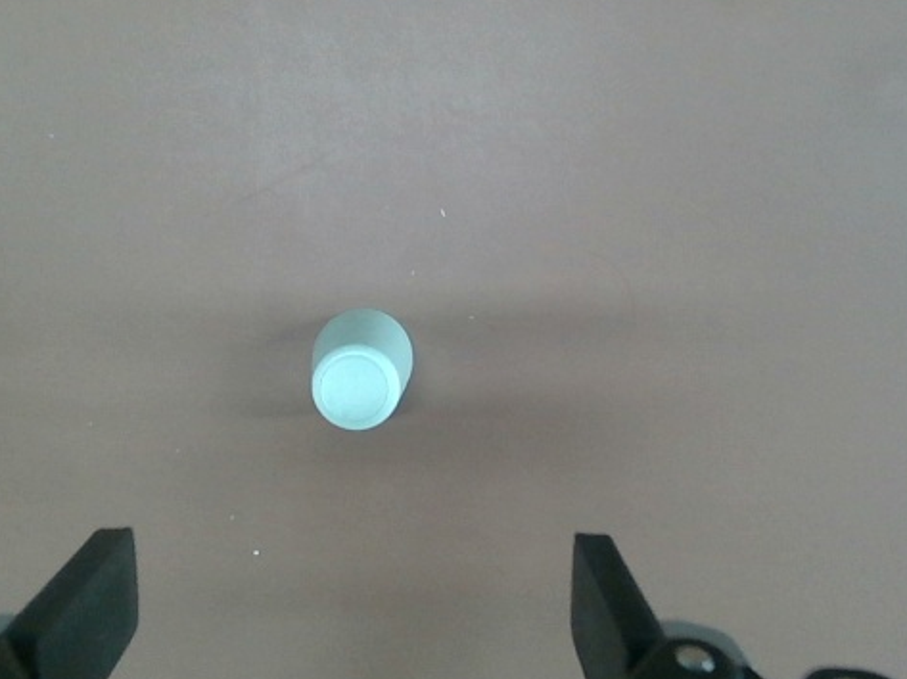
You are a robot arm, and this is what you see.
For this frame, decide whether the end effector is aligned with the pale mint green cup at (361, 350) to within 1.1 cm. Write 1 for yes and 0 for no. 0
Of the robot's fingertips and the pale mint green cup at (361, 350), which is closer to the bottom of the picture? the robot's fingertips
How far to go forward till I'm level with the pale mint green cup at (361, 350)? 30.2 cm
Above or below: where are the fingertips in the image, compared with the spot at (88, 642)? above
